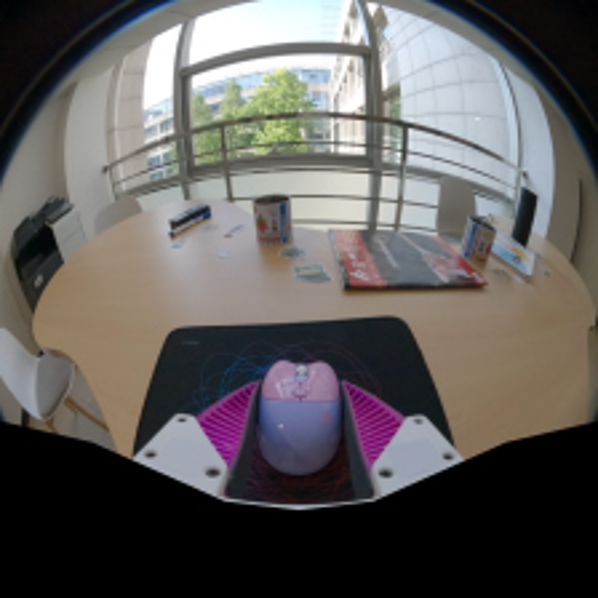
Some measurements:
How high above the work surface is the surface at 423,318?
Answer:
~0 centimeters
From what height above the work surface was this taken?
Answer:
~20 centimeters
